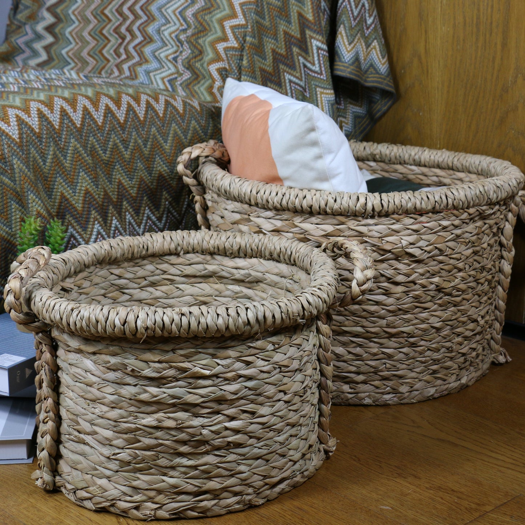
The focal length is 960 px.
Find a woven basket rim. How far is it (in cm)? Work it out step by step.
Position in the image: (183, 314)
Edge pixels: (23, 298), (336, 281)
Apparent span = √((336 − 23)² + (298 − 281)²) = 313 px
Physical span ≈ 35.5 cm
Depth = focal length × physical span / apparent span = 960 × 35.5 / 313 = 108.9 cm
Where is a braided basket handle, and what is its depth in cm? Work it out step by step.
Position in the image: (41, 364)
Edge pixels: (24, 252), (52, 488)
Apparent span = √((52 − 24)² + (488 − 252)²) = 238 px
Physical span ≈ 27.9 cm
Depth = focal length × physical span / apparent span = 960 × 27.9 / 238 = 112.5 cm
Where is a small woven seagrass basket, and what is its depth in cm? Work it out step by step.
Position in the image: (180, 368)
Edge pixels: (36, 381), (330, 355)
Apparent span = √((330 − 36)² + (381 − 355)²) = 295 px
Physical span ≈ 33.9 cm
Depth = focal length × physical span / apparent span = 960 × 33.9 / 295 = 110.3 cm
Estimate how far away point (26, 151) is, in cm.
139.8
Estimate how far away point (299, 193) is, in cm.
128.4
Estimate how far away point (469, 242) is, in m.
1.347
